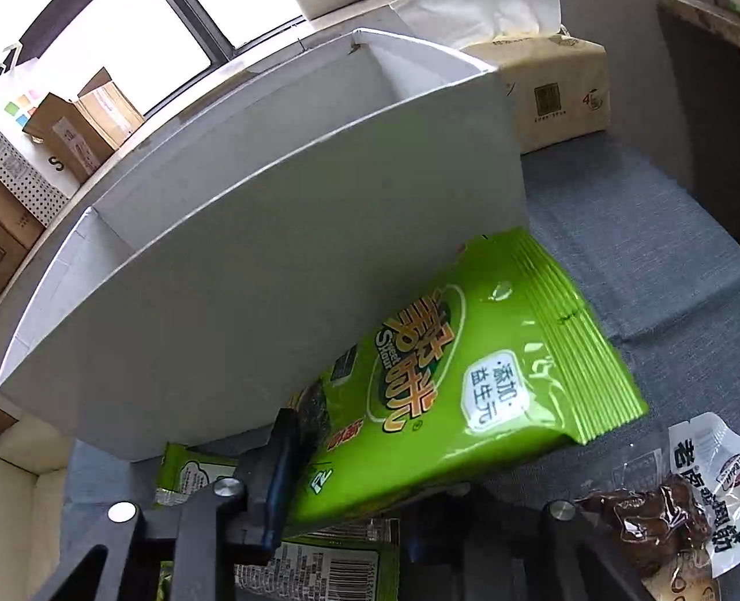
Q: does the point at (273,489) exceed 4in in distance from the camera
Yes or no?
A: No.
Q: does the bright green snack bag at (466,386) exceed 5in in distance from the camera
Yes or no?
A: No.
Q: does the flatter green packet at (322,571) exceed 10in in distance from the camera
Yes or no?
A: No.
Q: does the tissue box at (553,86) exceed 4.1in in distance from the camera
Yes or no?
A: Yes.
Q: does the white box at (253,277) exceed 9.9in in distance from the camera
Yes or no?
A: No.
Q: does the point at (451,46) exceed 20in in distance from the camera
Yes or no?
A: No.
